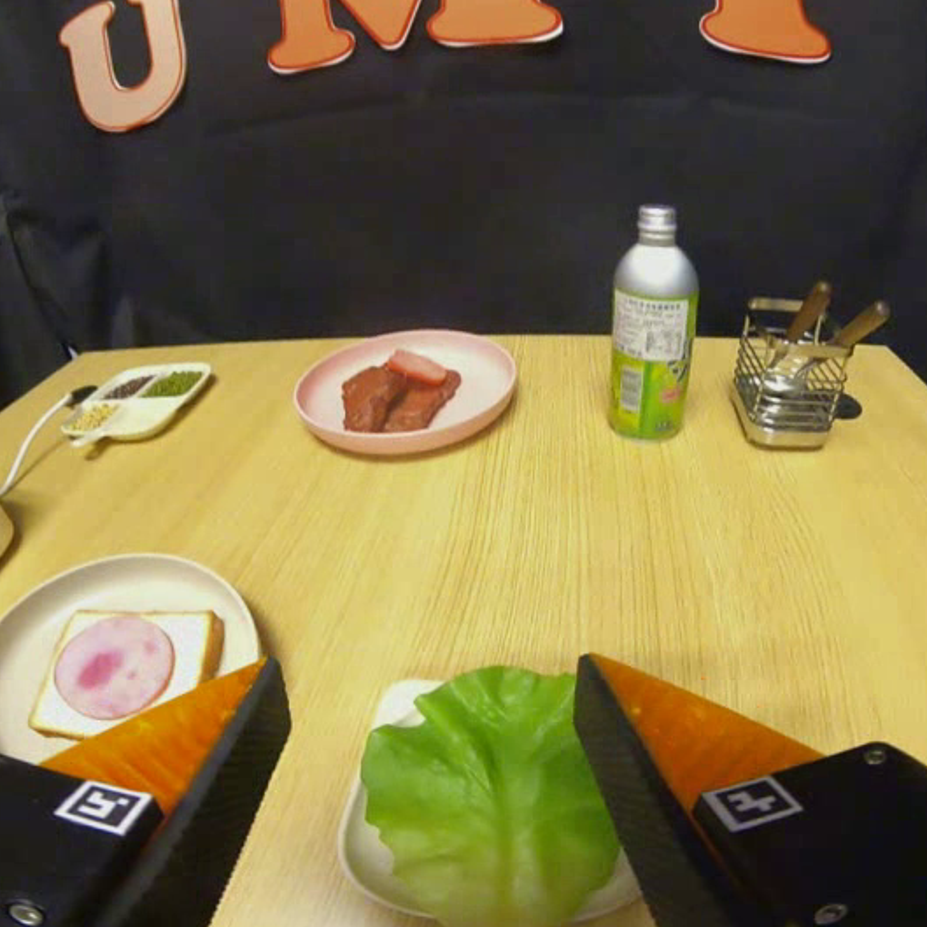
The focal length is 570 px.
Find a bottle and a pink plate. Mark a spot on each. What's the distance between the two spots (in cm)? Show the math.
Bottle: pixel (658, 284), depth ~ 33.8 cm
Pink plate: pixel (456, 349), depth ~ 57.4 cm
Gap across the image ~ 12.2 cm
Depth gap = 57.4 - 33.8 = 23.6 cm
Straight-line distance = sqrt(gap across the image**2 + depth gap**2) = sqrt(12.2**2 + 23.6**2) = 26.6 cm
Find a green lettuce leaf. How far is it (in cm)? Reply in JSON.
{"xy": [495, 801], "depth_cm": 15.9}
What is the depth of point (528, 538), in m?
0.350
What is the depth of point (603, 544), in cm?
33.6
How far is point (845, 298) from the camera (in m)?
0.535
